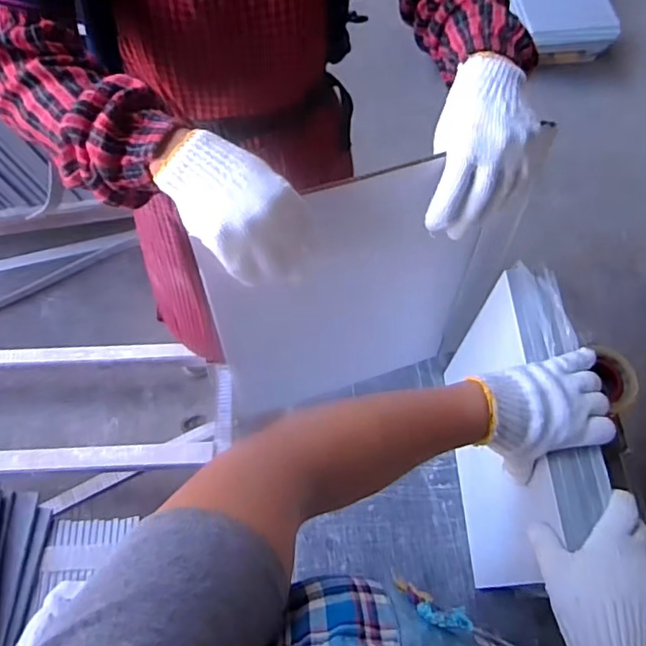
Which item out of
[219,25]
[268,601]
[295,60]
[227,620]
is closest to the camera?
[227,620]

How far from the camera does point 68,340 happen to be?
162.5 centimetres

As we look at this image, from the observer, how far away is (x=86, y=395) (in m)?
1.527

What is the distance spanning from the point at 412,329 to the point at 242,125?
0.386 meters

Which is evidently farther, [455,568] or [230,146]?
[455,568]

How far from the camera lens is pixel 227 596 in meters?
0.239

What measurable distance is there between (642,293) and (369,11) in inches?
50.33

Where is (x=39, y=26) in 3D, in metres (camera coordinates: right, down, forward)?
(-0.248, -0.260, 0.499)

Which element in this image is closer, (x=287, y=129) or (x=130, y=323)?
(x=287, y=129)

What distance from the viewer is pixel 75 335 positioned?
1.624 metres

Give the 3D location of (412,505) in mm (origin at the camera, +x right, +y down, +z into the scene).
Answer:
(126, 259, 788)

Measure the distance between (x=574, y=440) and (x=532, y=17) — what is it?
6.876 feet

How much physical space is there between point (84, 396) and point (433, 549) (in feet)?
3.633

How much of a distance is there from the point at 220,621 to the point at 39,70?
0.468 meters

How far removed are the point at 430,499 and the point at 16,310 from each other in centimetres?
131.8

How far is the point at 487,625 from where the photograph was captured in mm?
727

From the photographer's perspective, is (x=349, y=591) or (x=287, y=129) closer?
(x=349, y=591)

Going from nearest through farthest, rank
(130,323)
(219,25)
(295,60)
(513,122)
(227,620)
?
(227,620), (513,122), (219,25), (295,60), (130,323)

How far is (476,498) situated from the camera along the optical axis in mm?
791

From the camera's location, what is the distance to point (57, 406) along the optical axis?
1.514 metres

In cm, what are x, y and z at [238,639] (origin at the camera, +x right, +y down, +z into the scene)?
(-3.5, 13.3, 23.2)

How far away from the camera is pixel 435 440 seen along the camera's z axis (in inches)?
17.54

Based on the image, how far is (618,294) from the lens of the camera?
1717mm
